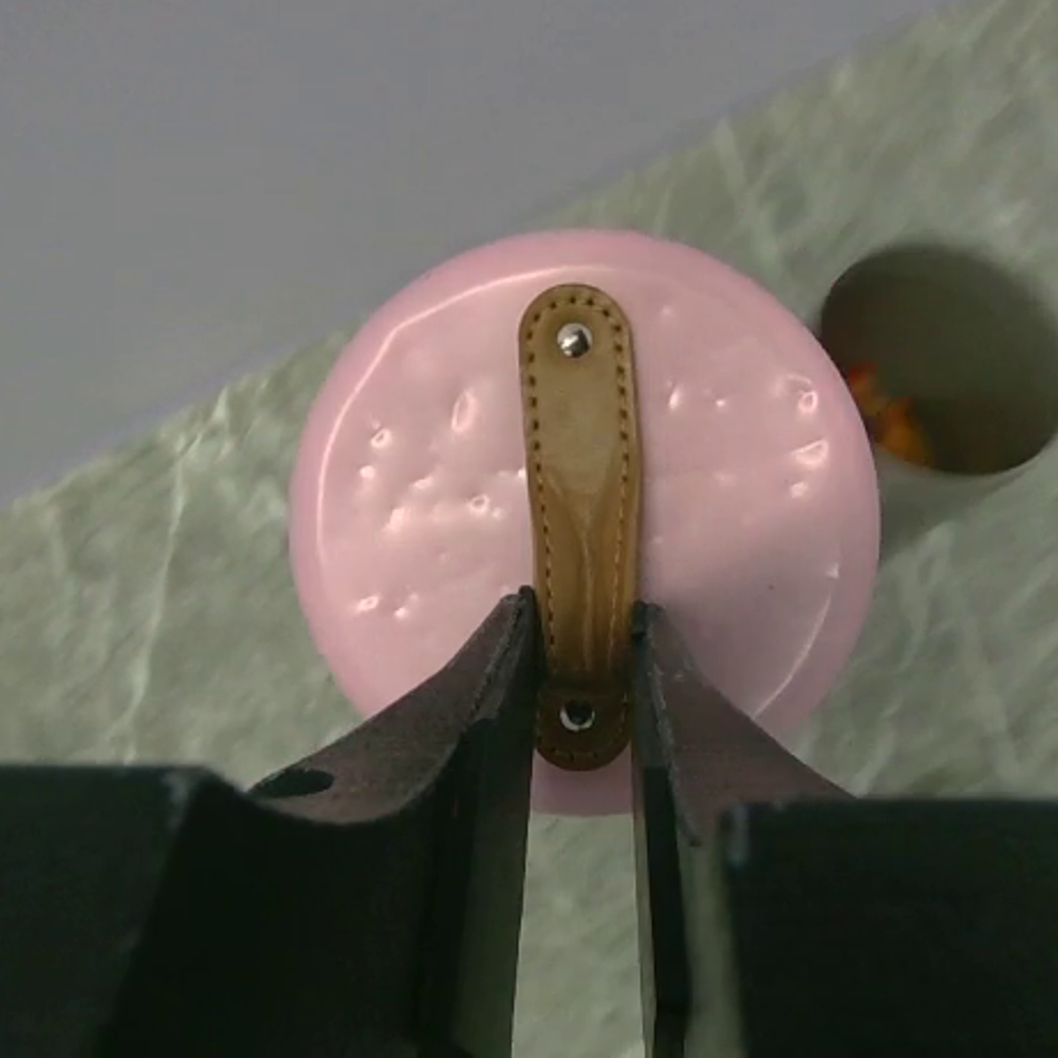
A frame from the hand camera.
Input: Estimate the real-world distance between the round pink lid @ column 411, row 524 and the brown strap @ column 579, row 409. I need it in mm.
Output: 35
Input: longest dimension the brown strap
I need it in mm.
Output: 81
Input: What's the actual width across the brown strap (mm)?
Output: 17
